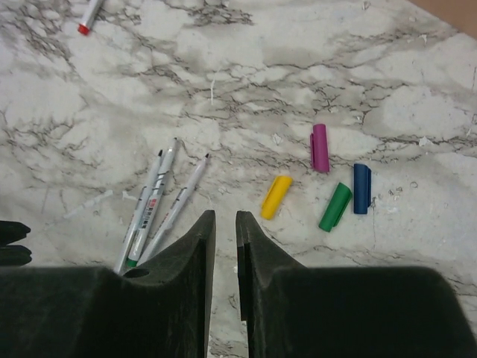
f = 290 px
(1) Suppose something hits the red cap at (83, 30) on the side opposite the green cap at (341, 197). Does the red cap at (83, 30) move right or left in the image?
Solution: right
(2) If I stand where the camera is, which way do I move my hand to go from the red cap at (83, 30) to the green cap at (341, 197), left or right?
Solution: right
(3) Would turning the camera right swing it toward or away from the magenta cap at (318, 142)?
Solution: toward
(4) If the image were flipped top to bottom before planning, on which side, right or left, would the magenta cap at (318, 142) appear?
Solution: right
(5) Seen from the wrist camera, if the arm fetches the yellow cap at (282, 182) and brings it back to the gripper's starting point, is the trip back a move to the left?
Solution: yes
